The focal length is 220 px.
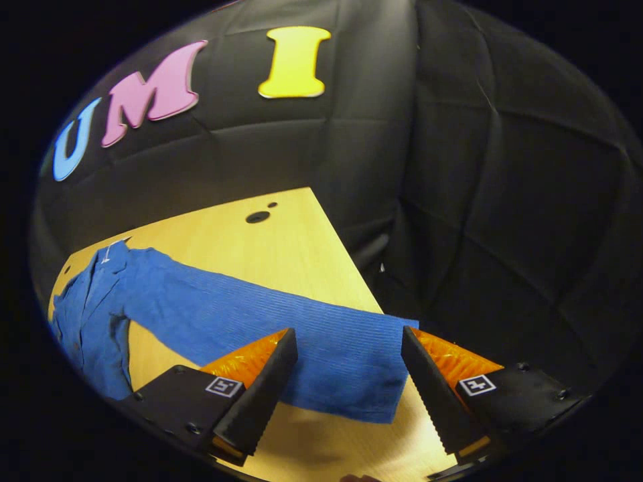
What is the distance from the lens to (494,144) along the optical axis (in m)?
0.308

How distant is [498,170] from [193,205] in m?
0.795

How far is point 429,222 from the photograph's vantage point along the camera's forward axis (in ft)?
1.947

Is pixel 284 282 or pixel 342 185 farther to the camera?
pixel 342 185

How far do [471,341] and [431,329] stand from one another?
0.206m

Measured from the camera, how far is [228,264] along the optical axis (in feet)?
1.012

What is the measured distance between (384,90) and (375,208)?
0.457 metres

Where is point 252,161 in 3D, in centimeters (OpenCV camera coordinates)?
(-19.0, -24.4, 52.2)

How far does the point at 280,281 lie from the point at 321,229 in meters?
0.151

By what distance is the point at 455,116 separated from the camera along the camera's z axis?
37.4cm

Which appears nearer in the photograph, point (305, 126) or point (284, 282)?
point (284, 282)

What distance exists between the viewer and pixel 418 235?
655mm

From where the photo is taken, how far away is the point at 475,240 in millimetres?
441

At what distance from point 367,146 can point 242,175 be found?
37.0 centimetres

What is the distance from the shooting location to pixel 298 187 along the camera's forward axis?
608 millimetres

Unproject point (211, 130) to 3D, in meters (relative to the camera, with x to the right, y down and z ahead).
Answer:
(-0.292, -0.322, 0.433)

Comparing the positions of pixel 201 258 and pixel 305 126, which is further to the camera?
pixel 305 126

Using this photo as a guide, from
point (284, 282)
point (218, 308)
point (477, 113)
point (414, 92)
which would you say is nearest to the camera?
point (218, 308)

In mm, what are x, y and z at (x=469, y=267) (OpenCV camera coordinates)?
(397, 80, 472)

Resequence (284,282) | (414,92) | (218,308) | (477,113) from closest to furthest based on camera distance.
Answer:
(218,308) → (284,282) → (477,113) → (414,92)

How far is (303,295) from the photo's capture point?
0.238 metres

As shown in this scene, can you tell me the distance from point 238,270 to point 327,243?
0.145 m

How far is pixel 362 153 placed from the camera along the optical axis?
581 mm
